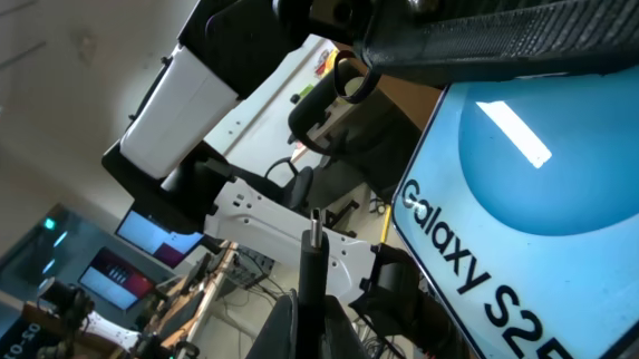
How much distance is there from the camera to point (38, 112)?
3365 mm

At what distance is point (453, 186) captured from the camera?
0.092 meters

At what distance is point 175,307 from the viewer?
5.999ft

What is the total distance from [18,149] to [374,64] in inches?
185.31

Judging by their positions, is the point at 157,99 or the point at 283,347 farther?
the point at 157,99

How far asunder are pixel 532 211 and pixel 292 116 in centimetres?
134.6

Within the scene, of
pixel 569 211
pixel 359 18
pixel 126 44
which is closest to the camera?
pixel 569 211

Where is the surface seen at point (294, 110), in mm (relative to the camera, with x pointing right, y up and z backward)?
(-94, 261, -1374)

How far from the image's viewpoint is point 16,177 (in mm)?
3810

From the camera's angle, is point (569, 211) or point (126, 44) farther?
point (126, 44)

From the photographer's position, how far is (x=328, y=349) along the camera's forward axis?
0.065 metres

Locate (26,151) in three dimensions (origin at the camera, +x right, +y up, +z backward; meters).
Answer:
(-3.022, 0.294, -3.611)

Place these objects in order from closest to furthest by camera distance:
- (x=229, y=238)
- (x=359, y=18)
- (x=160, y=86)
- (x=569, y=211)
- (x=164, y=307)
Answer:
1. (x=569, y=211)
2. (x=359, y=18)
3. (x=160, y=86)
4. (x=229, y=238)
5. (x=164, y=307)

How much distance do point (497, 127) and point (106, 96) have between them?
3.722 meters

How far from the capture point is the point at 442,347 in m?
0.450

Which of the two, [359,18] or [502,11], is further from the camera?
[359,18]

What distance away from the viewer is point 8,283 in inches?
139.20

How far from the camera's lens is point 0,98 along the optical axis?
3316 millimetres

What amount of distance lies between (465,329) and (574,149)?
4.3 centimetres

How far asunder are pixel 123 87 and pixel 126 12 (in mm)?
636

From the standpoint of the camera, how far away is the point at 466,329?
80mm

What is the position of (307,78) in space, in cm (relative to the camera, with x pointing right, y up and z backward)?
(-9.5, 77.5, -277.6)

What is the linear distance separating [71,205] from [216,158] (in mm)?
4390
